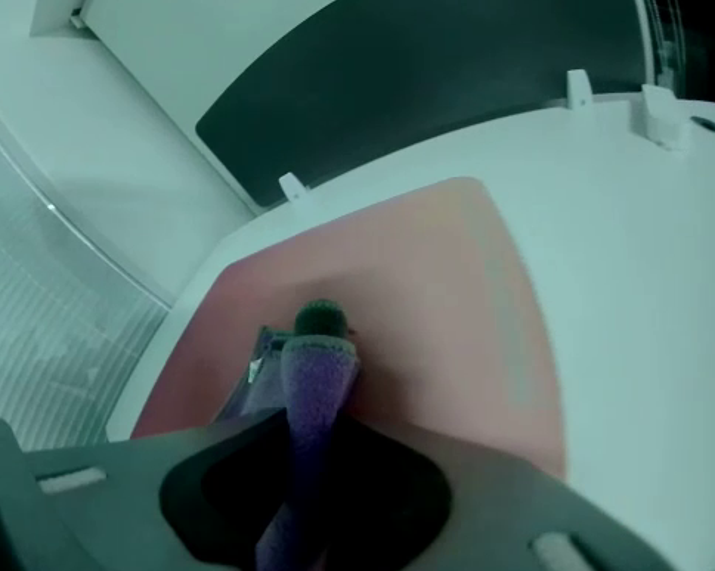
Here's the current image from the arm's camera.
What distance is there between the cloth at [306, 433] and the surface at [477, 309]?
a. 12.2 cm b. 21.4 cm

a.

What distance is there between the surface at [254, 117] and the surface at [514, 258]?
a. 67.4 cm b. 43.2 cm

b.

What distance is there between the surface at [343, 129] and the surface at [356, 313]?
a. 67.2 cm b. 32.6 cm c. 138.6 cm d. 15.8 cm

b.

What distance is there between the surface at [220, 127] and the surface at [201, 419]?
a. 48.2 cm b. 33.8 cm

a.

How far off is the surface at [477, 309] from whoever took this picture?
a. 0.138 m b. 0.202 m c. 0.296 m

a.

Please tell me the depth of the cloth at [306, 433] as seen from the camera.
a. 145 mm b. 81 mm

b.

